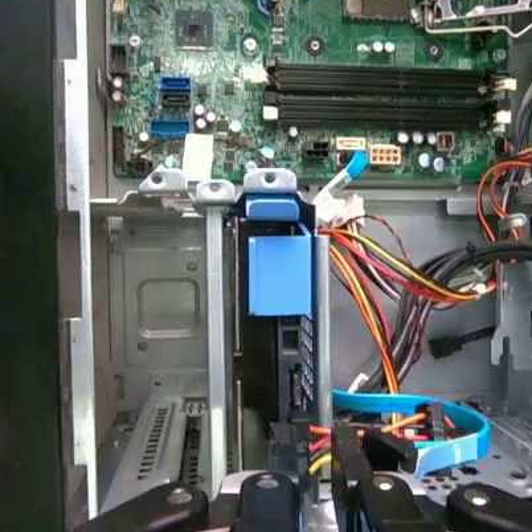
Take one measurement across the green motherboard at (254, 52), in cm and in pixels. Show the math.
Real size ≈ 24.1 cm
Opposite edges: (109, 52), (507, 52)
Apparent size = 507 − 109 = 398 px
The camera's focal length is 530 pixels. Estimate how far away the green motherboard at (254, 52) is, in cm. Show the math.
Distance = focal length × real size ÷ apparent size = 530 × 24.1 ÷ 398 = 32.1 cm
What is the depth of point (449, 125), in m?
0.32
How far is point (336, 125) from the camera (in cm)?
31.2
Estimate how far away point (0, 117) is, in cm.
14.5
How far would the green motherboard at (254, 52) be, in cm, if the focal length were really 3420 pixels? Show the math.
Distance = focal length × real size ÷ apparent size = 3420 × 24.1 ÷ 398 = 207.1 cm
